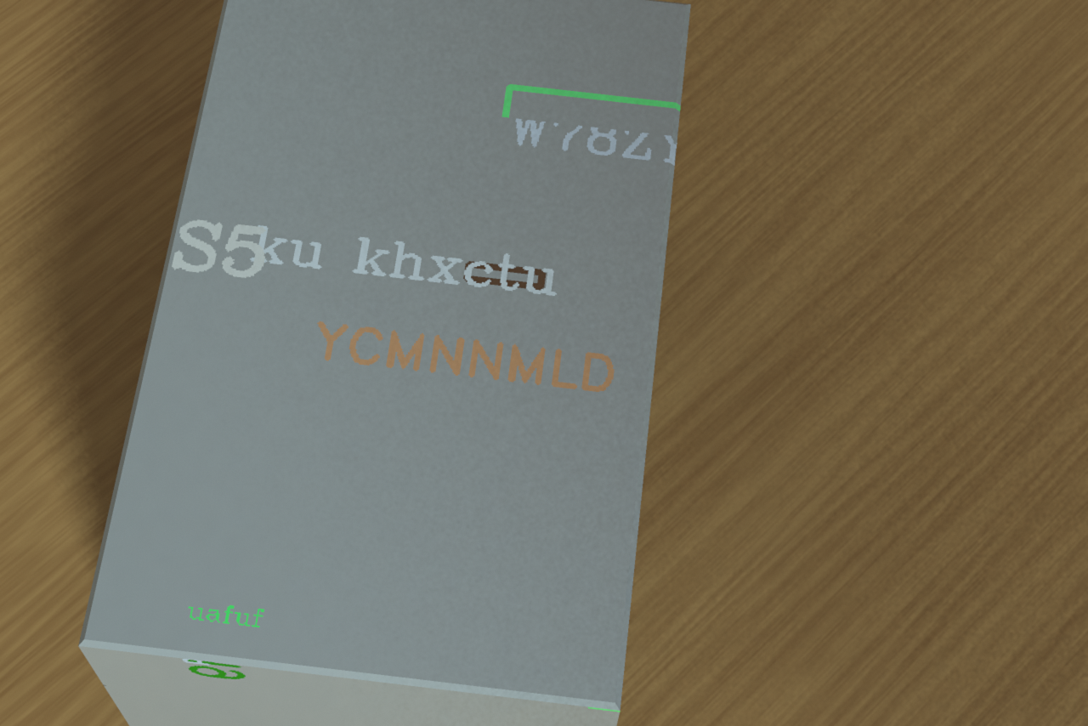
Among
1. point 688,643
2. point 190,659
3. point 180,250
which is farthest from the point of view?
point 688,643

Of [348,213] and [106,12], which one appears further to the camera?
[106,12]

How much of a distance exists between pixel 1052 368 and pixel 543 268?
116mm

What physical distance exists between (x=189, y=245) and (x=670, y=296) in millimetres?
105

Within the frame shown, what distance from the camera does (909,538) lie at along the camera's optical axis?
1.126 ft

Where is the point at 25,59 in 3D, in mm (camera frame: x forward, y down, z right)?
(381, -59, -101)

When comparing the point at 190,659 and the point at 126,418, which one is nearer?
the point at 190,659

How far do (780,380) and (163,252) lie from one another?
0.384 feet

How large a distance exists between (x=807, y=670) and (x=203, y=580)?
11.4cm

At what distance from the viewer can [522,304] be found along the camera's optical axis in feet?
0.95

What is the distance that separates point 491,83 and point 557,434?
0.06m

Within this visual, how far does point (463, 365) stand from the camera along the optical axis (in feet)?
0.93

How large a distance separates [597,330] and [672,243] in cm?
8.4

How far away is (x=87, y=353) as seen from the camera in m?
0.35

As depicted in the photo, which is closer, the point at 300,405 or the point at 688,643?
the point at 300,405

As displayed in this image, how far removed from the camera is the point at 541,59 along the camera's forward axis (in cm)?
30.7

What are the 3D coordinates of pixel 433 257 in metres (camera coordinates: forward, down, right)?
(0.292, -0.016, -0.016)

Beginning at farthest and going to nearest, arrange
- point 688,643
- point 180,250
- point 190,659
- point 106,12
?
1. point 106,12
2. point 688,643
3. point 180,250
4. point 190,659

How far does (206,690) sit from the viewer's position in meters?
0.28

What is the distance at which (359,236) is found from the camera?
0.29m

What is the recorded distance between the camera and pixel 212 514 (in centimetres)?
27.3

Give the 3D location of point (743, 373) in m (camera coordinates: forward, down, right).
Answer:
(0.356, 0.002, 0.036)

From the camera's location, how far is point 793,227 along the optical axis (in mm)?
370
